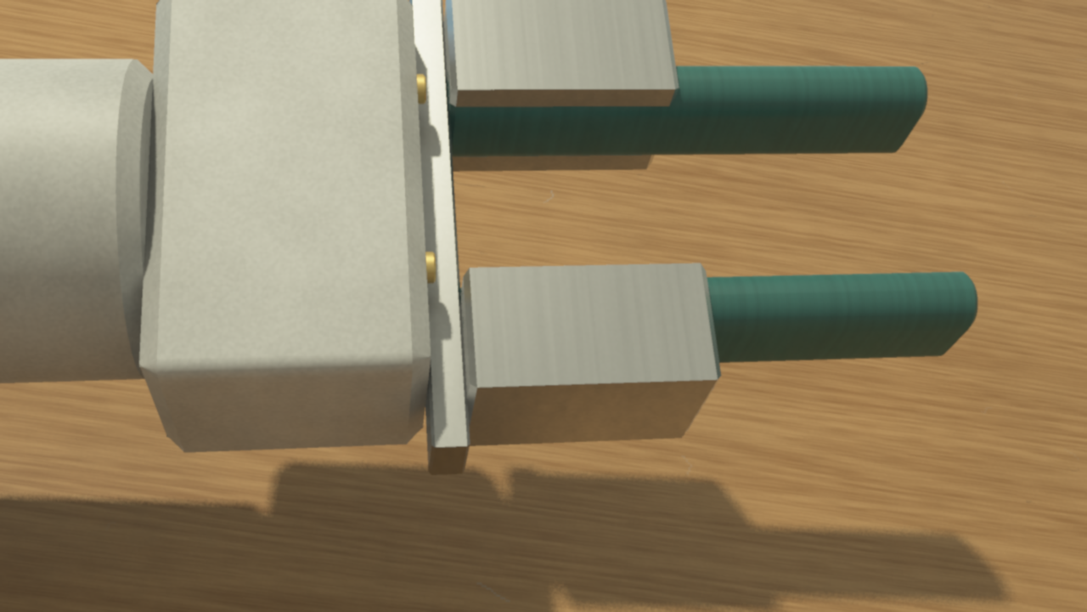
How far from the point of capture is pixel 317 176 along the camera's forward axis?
216 millimetres

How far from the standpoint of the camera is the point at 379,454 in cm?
30.4

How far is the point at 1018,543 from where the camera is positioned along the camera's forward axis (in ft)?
1.033

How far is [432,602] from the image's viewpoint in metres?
0.274

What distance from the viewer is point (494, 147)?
0.247 meters

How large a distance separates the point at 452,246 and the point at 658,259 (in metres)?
0.162

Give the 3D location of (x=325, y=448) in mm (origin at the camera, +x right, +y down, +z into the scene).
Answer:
(-49, 32, 303)

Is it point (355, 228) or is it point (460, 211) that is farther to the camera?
point (460, 211)

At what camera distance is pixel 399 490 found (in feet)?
0.973

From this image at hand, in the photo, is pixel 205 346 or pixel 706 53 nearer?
pixel 205 346

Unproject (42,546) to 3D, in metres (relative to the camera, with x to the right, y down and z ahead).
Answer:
(-0.100, 0.048, 0.269)

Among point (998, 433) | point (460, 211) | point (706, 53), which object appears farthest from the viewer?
point (706, 53)

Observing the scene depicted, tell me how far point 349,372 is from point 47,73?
6.8cm

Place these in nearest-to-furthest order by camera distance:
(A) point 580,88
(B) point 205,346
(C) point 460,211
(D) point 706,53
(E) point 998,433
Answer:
(B) point 205,346 → (A) point 580,88 → (E) point 998,433 → (C) point 460,211 → (D) point 706,53

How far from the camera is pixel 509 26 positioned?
0.238 metres

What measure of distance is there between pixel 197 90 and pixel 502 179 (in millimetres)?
185

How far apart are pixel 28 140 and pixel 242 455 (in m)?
0.111

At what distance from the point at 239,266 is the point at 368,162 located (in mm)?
27

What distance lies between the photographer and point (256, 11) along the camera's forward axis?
22.8cm

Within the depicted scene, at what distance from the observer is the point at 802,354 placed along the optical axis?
0.776 feet

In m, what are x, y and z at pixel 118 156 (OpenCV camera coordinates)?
(-0.064, -0.022, 0.204)

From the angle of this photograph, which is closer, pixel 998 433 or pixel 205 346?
pixel 205 346

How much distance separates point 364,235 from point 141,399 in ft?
0.384
